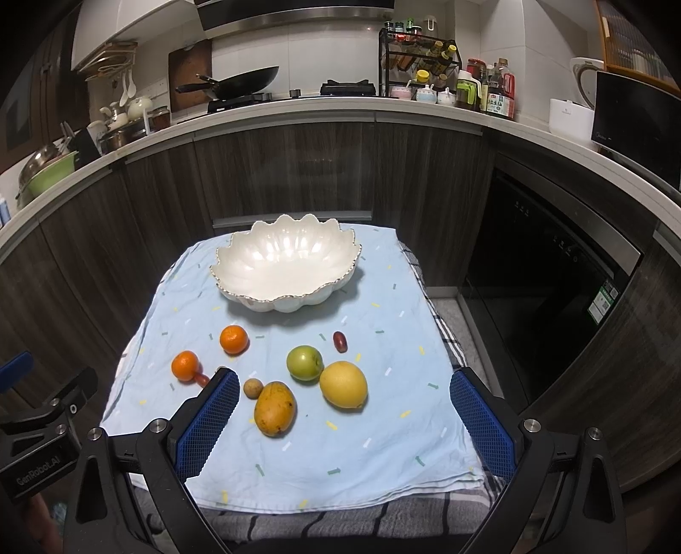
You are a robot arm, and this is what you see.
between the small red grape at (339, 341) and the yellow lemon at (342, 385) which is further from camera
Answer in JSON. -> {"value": "small red grape"}
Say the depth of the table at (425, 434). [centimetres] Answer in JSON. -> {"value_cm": 27.2}
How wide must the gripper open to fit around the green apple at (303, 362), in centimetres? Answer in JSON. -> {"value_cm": 4.7}
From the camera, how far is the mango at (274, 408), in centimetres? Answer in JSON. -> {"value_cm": 27.7}
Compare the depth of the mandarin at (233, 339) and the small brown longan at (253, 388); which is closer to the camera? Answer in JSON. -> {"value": "small brown longan"}
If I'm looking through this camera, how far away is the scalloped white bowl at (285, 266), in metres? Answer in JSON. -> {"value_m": 0.535}
